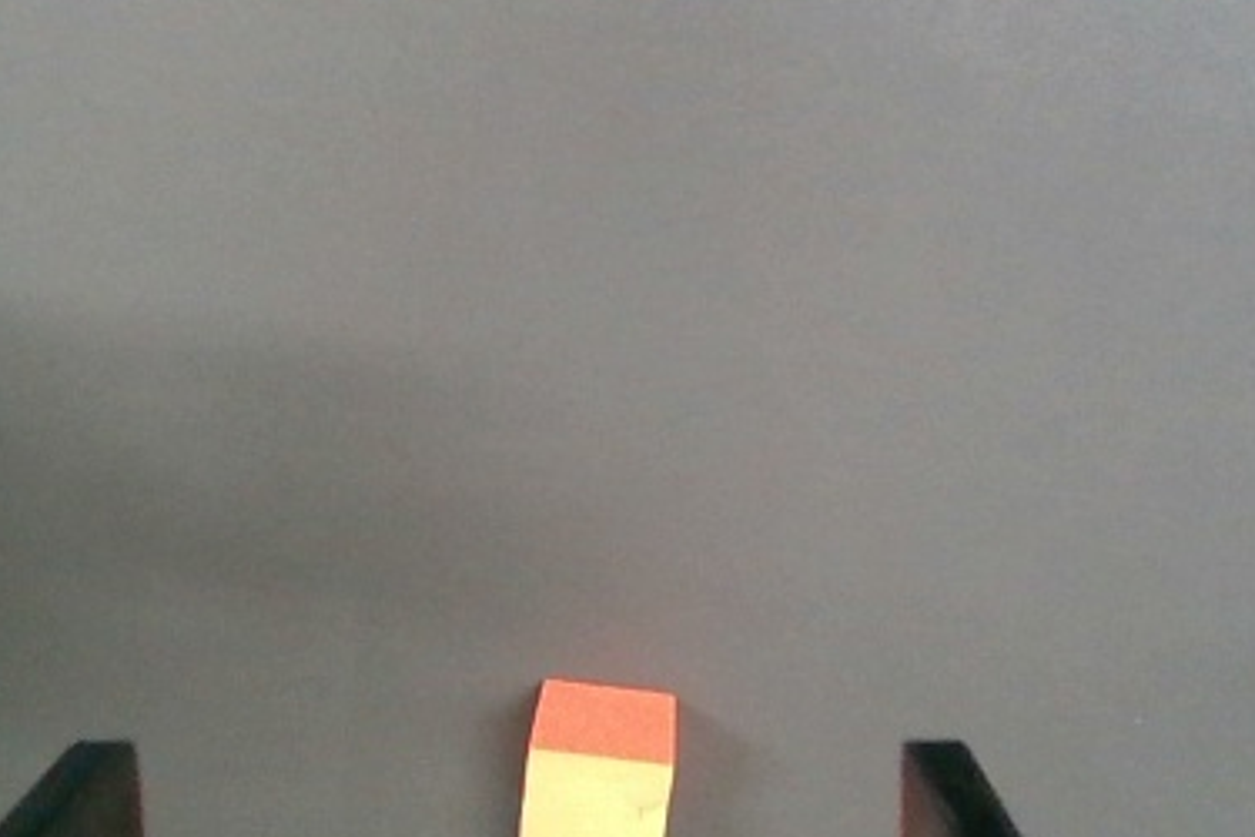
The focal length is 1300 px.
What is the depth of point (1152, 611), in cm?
56.2
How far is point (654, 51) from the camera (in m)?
0.528
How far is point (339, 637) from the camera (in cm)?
59.1
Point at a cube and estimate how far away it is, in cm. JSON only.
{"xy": [607, 741], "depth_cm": 54.8}
